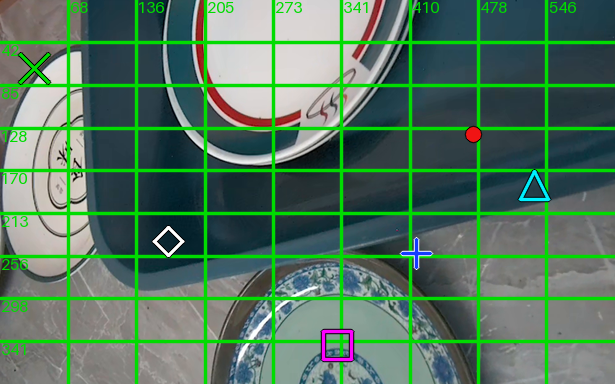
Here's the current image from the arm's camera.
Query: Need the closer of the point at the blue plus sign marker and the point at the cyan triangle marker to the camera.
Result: The point at the cyan triangle marker
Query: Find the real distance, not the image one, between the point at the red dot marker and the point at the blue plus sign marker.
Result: Approximately 61mm
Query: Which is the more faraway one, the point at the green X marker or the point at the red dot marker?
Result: The point at the green X marker
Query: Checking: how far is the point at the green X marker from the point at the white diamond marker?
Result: Approximately 312mm
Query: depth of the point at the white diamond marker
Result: Approximately 244mm
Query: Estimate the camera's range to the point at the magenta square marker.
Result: Approximately 221mm
